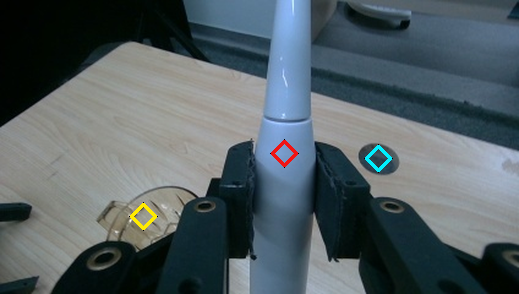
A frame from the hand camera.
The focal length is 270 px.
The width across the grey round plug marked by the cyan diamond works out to 4.9 centimetres.
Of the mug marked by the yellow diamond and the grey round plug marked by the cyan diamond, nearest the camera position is the mug.
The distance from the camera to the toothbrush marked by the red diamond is 8.7 centimetres.
